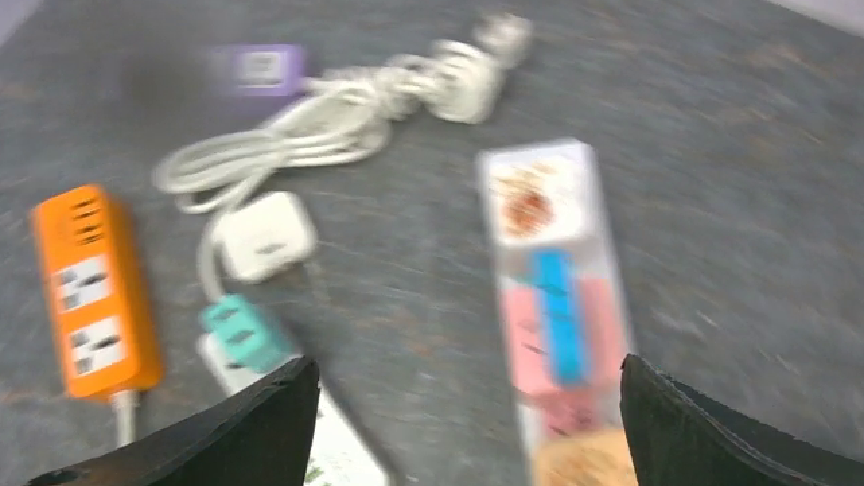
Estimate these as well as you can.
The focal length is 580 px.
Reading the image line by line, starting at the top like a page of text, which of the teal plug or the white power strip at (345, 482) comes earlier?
The teal plug

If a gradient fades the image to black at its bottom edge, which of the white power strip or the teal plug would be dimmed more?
The white power strip

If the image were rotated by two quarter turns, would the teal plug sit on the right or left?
Right

